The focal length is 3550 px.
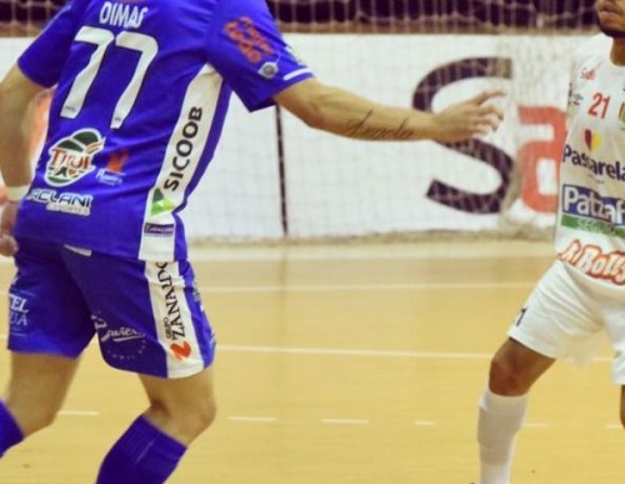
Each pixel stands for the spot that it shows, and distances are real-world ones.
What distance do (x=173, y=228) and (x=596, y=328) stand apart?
106 inches

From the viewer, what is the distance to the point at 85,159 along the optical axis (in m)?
8.77

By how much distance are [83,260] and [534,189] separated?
63.6 feet

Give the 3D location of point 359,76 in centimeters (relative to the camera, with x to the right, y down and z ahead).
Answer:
(37, -129, 2784)

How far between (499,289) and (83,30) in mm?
14073

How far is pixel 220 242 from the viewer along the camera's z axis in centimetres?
2718

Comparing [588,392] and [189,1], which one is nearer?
[189,1]

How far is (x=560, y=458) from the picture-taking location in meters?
13.3

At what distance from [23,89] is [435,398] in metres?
6.69

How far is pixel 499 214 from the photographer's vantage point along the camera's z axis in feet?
92.0

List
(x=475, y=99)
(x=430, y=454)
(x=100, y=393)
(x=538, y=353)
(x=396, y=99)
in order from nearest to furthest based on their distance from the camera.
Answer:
(x=475, y=99), (x=538, y=353), (x=430, y=454), (x=100, y=393), (x=396, y=99)

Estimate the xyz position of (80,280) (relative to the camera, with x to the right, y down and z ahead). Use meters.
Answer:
(-0.57, 0.10, 8.80)

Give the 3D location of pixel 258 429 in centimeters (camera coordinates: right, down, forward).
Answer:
(-22, 76, 1435)

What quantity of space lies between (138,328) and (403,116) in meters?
0.84

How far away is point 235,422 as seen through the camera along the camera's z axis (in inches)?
578

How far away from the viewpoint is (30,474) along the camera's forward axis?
41.6 feet

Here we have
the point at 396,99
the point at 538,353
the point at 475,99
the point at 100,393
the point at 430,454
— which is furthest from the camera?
the point at 396,99

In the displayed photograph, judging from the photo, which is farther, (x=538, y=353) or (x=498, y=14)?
(x=498, y=14)

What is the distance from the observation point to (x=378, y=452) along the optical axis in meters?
13.5

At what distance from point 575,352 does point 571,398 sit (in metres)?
4.60

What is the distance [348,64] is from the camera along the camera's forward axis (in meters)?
27.9

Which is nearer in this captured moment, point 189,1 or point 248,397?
point 189,1

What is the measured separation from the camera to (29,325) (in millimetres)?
8966
